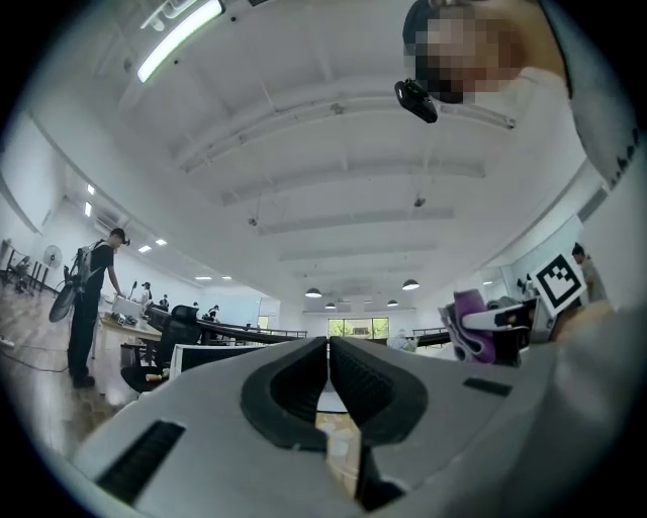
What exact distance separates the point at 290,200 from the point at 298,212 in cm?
42.4

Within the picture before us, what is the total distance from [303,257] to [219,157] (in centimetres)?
370.7

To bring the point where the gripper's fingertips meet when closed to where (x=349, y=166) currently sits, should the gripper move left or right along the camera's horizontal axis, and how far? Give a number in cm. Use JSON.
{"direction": "right", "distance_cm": 41.0}

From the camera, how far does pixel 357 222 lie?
3.726 meters

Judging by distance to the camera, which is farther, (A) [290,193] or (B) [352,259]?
(B) [352,259]

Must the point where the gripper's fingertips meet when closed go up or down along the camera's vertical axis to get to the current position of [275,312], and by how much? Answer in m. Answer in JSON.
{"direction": "down", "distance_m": 2.041}

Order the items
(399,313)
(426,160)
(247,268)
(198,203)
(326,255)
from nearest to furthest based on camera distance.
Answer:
1. (426,160)
2. (198,203)
3. (247,268)
4. (326,255)
5. (399,313)

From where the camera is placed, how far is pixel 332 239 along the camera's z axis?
14.468 feet

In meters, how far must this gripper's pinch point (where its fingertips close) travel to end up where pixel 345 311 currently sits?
7.142

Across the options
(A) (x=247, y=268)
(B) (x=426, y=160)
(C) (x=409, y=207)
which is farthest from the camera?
(A) (x=247, y=268)

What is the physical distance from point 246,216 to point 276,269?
93.22 inches

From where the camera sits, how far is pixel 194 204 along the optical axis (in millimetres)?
2467

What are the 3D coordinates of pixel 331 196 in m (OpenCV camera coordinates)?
(0.119, -1.318, 3.105)

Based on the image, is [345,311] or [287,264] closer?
[287,264]

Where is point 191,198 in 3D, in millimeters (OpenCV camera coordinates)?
(-2725, -1216, 2380)

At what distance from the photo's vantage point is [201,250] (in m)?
2.725

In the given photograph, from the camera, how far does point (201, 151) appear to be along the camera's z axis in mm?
1758

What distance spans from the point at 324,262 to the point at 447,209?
4044 millimetres

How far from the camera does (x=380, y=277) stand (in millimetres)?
6065

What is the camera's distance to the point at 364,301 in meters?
6.715

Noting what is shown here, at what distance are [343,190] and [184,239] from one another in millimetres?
3341

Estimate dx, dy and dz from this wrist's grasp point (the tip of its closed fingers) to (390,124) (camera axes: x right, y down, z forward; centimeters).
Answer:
(93.9, -199.7, 157.3)

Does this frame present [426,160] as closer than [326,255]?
Yes

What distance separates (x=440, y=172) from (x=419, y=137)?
845 millimetres

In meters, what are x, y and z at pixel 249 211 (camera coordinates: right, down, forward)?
(-1.824, -1.113, 3.327)

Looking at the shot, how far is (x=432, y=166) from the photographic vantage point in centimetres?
215.4

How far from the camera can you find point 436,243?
4190mm
